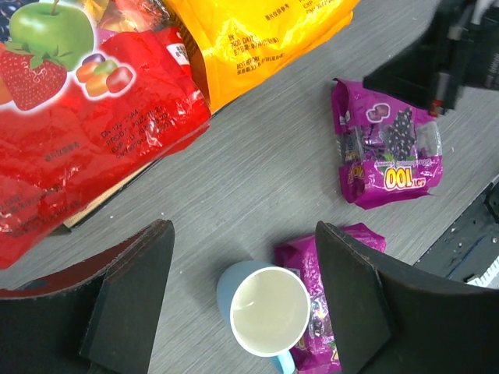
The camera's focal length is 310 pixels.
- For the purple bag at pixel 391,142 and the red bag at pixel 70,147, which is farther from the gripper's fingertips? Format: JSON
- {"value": "purple bag"}
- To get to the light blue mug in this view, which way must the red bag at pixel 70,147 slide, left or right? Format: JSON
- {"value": "right"}
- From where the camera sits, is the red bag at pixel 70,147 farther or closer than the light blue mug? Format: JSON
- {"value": "closer"}
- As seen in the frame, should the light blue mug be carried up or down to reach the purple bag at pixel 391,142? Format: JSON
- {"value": "up"}
